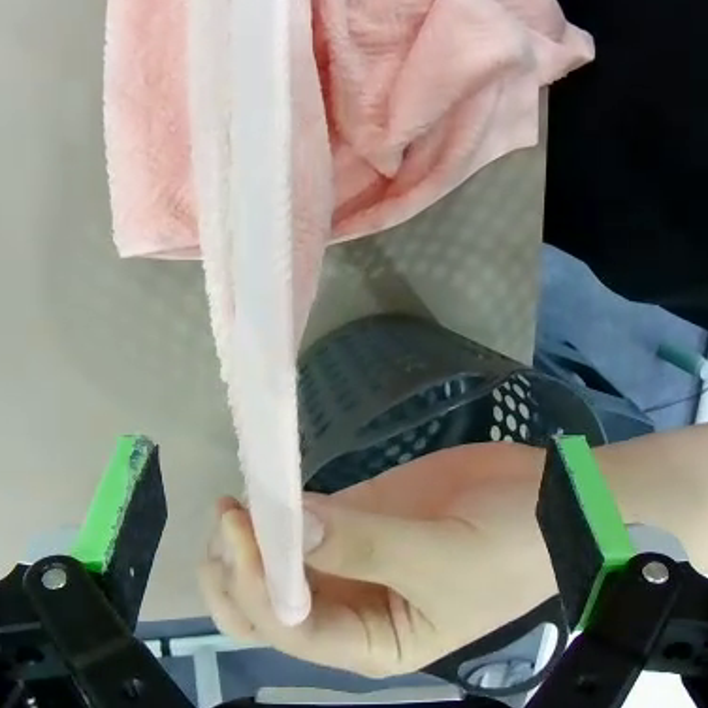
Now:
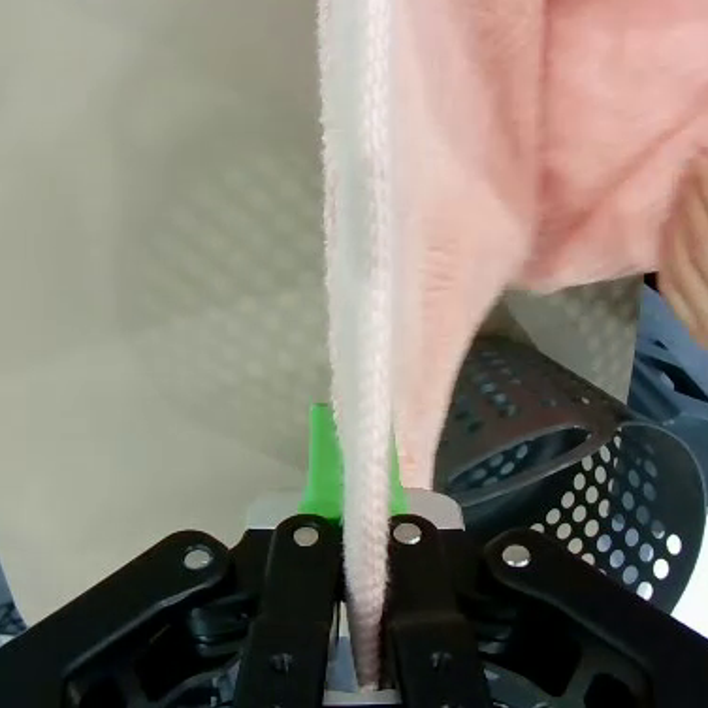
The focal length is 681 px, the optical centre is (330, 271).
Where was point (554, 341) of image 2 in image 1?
[459, 320]
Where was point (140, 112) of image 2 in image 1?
[70, 107]
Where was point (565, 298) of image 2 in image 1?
[466, 280]
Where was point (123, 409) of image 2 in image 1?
[53, 392]
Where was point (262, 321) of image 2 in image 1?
[184, 303]
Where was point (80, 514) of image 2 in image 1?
[13, 500]
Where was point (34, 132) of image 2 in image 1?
out of view
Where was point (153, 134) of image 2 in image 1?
[82, 128]
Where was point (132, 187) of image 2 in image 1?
[62, 178]
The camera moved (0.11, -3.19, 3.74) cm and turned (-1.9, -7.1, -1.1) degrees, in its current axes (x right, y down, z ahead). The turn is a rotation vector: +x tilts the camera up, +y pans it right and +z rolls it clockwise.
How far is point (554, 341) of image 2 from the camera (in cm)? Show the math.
Match in image 1: (459, 320)
Lens distortion: too large to triangulate
Estimated depth ~ 55.5 cm
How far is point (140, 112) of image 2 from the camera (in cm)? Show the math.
Match in image 1: (70, 107)
Lens distortion: too large to triangulate
Estimated depth ~ 47.2 cm
